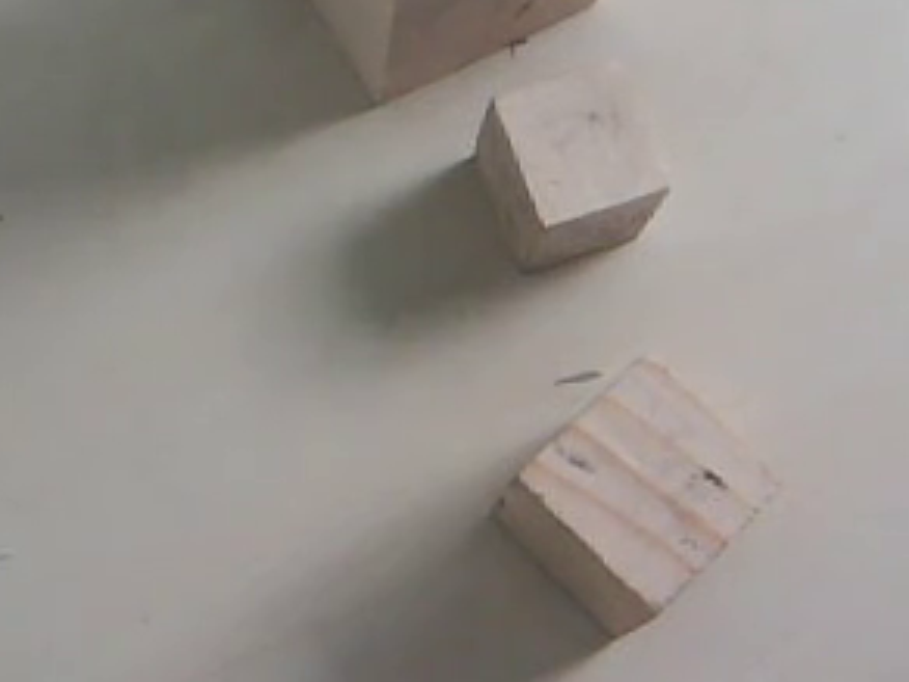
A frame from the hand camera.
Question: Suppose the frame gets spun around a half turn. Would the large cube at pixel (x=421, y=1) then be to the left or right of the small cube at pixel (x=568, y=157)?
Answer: Right.

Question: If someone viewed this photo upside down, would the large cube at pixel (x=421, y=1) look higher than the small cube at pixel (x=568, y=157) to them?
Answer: No.

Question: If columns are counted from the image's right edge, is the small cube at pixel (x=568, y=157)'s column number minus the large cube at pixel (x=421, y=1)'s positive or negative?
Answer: Negative.

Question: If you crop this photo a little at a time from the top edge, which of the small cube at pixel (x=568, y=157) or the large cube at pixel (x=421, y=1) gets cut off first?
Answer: The large cube.

